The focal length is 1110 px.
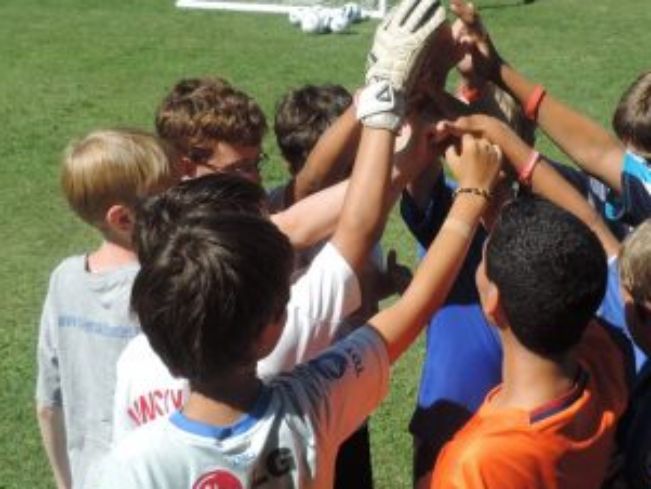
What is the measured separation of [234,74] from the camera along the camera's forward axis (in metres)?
11.1

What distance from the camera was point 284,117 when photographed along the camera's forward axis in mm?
3680

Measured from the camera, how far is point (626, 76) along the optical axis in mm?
10627

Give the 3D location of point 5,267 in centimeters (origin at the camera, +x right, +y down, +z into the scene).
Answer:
(-188, 13, 663)

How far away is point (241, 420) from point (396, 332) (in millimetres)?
485

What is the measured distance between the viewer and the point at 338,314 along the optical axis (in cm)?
264

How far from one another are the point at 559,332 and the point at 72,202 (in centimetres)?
155

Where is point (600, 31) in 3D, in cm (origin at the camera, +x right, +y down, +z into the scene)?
(324, -251, 1289)

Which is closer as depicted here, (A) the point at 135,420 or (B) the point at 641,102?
(A) the point at 135,420

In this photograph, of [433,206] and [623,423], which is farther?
[433,206]

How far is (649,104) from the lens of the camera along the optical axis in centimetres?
320

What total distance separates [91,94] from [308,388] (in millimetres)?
8507

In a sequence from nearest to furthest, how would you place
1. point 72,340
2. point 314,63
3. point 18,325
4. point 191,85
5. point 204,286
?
point 204,286
point 72,340
point 191,85
point 18,325
point 314,63

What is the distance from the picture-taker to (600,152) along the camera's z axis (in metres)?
3.31

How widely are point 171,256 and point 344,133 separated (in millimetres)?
1106

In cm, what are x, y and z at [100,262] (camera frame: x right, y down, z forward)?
(-62, 5, 312)

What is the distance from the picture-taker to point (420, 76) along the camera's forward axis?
9.52ft

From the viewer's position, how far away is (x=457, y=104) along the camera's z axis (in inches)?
124

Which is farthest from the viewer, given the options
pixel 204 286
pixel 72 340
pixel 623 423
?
pixel 72 340

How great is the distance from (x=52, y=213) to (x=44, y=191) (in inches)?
18.4

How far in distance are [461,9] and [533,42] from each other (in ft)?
31.4

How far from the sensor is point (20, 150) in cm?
888

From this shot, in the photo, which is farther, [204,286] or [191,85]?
[191,85]
